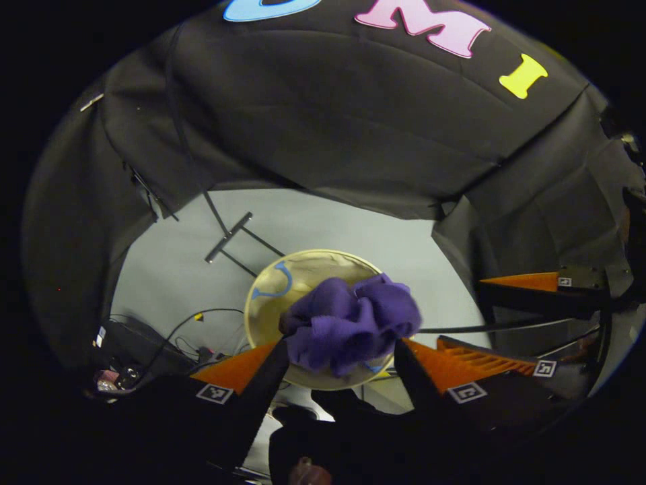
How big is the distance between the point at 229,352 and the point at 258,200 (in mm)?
862

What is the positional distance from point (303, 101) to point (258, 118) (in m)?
0.176

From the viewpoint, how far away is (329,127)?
648 mm

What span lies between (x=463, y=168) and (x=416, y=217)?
0.449 meters

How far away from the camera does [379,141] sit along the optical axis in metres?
0.697

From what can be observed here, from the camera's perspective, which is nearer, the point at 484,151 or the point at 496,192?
the point at 484,151

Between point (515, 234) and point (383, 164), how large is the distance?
2.467 ft

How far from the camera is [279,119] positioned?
2.011ft

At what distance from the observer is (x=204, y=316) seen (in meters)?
0.795

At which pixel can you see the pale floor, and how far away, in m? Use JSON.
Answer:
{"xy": [340, 222], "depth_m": 1.106}

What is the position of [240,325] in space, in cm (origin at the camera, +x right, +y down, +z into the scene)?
(-35.7, 39.3, 80.7)

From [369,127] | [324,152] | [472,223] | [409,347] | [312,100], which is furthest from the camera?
[472,223]

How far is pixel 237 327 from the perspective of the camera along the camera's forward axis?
2.624 feet

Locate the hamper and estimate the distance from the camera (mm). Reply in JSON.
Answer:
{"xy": [267, 302], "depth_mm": 482}

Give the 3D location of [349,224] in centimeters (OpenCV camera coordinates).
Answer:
(13.7, -10.6, 110.6)

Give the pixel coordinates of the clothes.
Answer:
(348, 324)

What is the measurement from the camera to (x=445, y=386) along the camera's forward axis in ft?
0.211

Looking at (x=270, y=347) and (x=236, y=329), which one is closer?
(x=270, y=347)

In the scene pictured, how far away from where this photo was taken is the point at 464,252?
1.049 metres

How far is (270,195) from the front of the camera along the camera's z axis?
1.128m
